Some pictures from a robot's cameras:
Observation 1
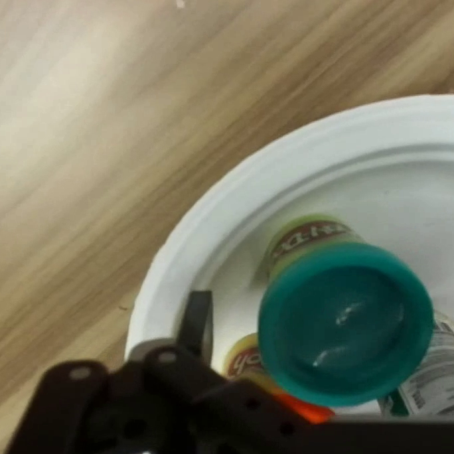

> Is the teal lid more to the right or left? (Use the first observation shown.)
right
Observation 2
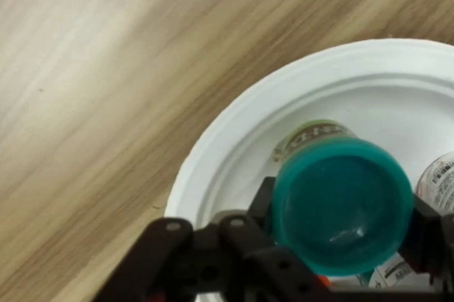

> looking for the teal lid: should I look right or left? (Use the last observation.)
right
